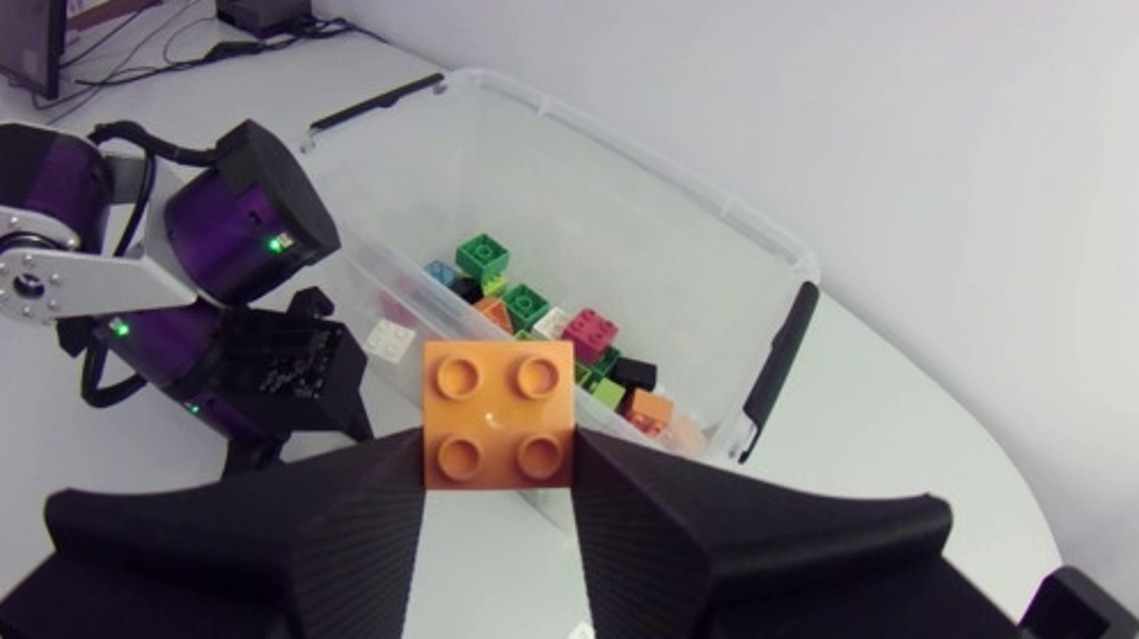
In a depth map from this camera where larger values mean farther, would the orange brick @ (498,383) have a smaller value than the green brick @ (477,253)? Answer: yes
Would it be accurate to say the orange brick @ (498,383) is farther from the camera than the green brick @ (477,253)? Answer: no
